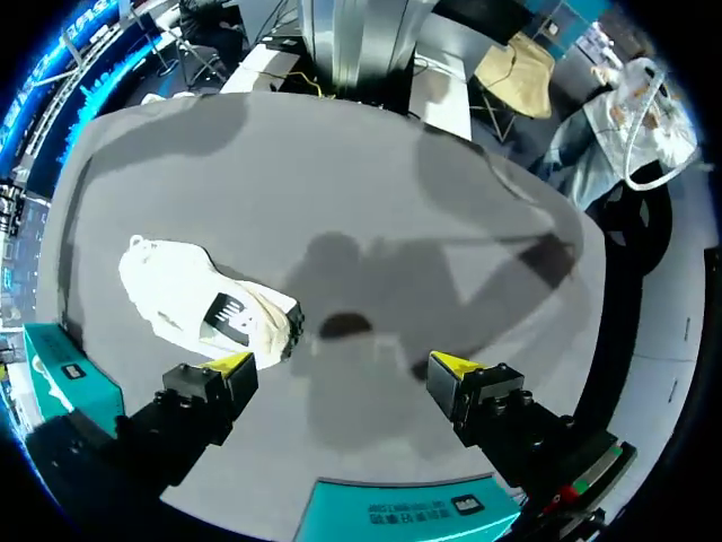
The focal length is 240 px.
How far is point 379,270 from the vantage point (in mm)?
311

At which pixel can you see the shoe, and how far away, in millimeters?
(204, 304), 203 millimeters

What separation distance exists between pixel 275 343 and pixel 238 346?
70 millimetres

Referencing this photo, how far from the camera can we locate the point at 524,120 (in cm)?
138.1

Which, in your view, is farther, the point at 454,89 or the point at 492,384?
the point at 454,89

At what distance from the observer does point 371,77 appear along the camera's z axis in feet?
1.747

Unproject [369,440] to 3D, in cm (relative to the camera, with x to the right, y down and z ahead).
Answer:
(2.3, 25.4, 28.9)

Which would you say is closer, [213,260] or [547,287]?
[213,260]

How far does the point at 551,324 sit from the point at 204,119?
29.56 inches

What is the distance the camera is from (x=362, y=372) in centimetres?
29.8

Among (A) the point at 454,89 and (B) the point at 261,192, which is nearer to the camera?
(B) the point at 261,192

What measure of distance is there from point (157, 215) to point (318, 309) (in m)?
0.309

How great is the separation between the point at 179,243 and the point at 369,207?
0.895ft

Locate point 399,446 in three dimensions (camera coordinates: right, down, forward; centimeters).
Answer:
(7.1, 27.4, 29.2)

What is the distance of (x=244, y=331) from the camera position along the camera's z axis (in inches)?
9.73

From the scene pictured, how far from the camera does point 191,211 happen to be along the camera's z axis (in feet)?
0.952

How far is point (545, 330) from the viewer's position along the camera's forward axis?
1.095 feet

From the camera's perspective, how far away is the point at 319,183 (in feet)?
1.022
